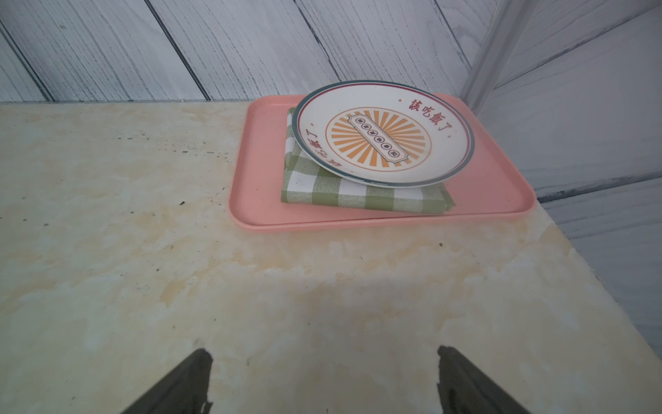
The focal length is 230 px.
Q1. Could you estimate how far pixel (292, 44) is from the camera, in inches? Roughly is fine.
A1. The camera sees pixel (292, 44) at a depth of 13in.

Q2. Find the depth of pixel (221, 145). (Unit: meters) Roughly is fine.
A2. The range from the camera to pixel (221, 145) is 0.28m.

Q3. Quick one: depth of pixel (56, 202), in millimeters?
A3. The camera is separated from pixel (56, 202) by 225mm.

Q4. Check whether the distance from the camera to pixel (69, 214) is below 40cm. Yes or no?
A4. yes

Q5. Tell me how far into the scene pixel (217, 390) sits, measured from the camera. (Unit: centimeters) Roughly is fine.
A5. From the viewpoint of this photo, pixel (217, 390) is 14cm away.

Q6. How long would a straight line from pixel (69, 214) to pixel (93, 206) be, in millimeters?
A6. The distance of pixel (69, 214) from pixel (93, 206) is about 19mm.

